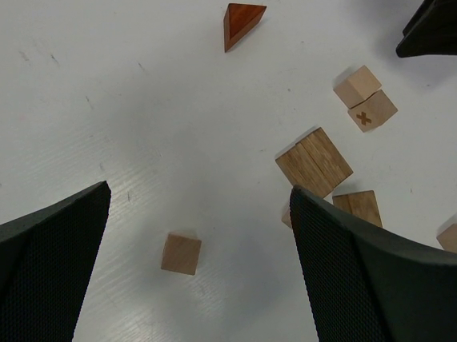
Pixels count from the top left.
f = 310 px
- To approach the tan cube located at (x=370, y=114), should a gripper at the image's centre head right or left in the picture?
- right
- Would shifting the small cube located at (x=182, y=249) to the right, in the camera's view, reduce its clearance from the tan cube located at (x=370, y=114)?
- yes
